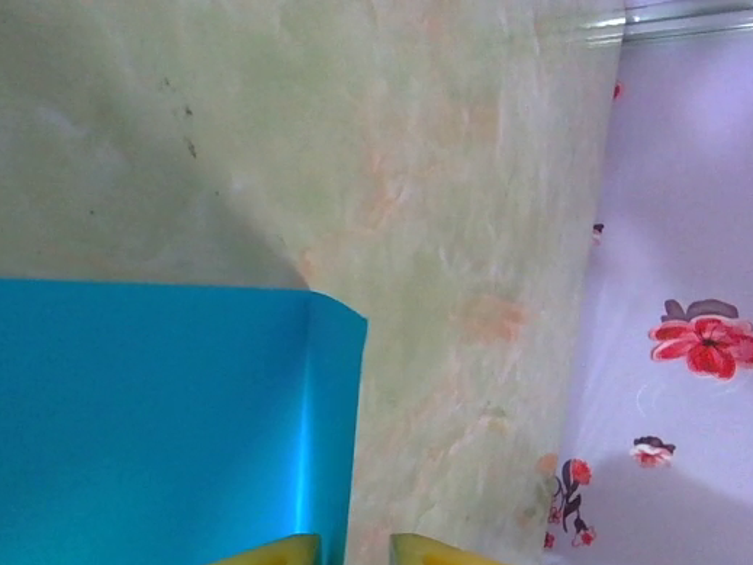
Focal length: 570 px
From the end effector fingertips to the paper at [131, 450] it is 51 mm.
